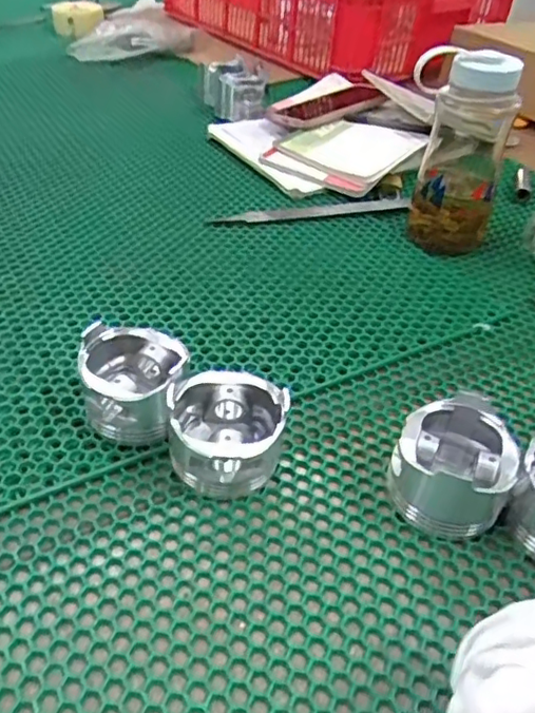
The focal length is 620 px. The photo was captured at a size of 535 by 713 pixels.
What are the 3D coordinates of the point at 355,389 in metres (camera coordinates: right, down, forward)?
(0.067, 0.026, 0.475)

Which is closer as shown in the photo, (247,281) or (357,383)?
(357,383)

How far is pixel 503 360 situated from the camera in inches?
20.31

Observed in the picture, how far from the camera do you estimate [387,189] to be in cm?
71.1

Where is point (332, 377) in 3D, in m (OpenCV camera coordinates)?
(0.051, 0.016, 0.479)

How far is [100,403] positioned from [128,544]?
0.307 feet

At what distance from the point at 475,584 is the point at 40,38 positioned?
3.572ft

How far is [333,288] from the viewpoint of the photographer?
0.57 metres

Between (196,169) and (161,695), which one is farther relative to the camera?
(196,169)

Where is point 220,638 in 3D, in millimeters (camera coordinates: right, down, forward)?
(-25, 149, 326)

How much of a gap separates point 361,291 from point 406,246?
0.10 m

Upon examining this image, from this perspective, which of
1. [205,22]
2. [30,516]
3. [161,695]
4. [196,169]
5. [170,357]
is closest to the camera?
[161,695]

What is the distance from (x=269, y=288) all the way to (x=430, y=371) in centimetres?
16.3

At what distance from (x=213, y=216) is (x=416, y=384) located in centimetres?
29.7

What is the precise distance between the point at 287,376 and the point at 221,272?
14.9 cm

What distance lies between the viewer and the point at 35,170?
0.72m

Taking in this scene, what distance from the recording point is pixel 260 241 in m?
0.62

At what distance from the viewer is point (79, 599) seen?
0.34 m

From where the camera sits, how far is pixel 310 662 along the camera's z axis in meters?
0.32

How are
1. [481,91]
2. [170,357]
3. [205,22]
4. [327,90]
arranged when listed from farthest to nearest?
[205,22]
[327,90]
[481,91]
[170,357]

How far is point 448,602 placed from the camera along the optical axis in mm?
350

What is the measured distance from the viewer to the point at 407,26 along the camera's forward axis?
3.165ft

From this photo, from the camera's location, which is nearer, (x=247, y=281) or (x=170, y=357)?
(x=170, y=357)
